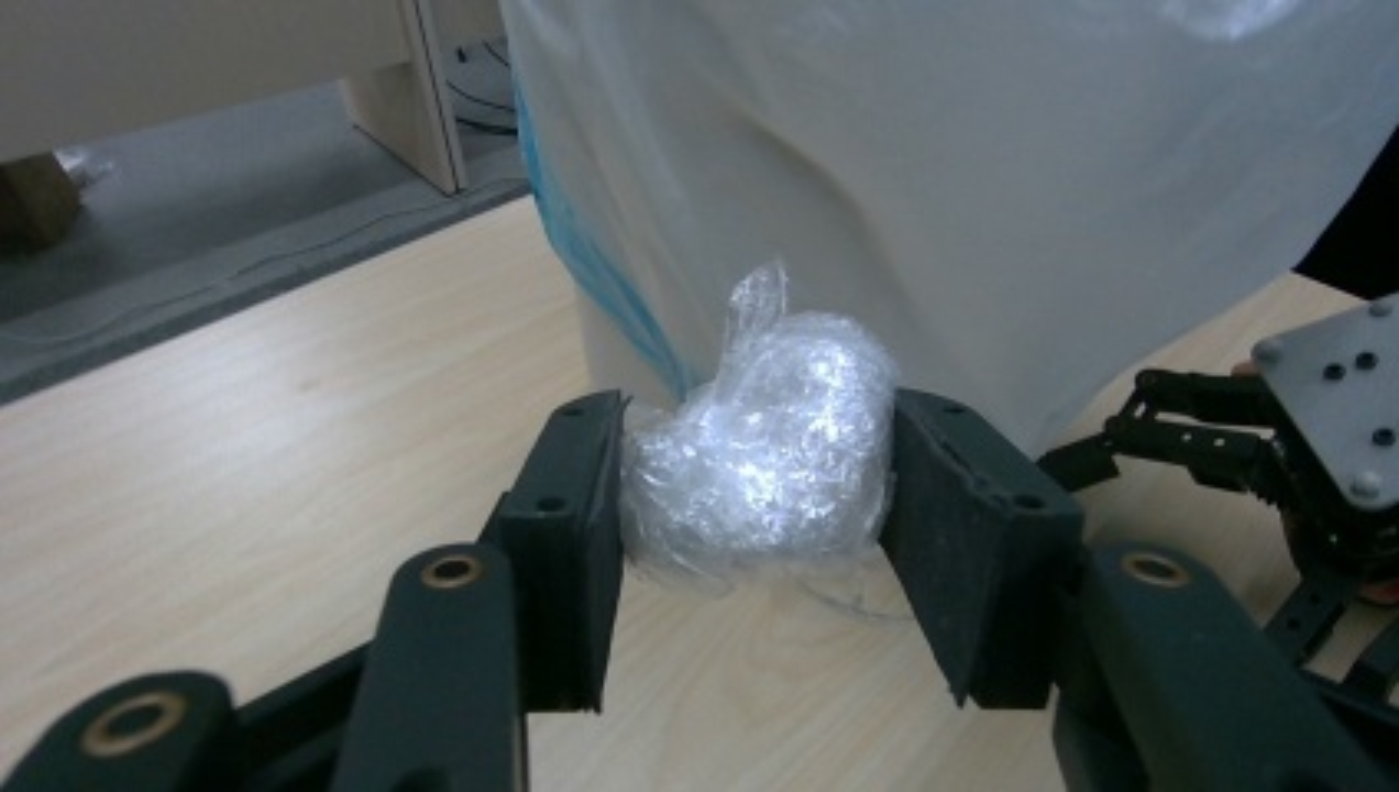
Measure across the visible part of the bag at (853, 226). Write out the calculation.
Real span ≈ 21.0 cm
Endpoints: (546, 226), (1324, 226)
Span in pixels = 1324 - 546 = 778 px
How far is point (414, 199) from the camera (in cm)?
163.7
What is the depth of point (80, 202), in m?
1.565
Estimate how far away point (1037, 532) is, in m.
0.071
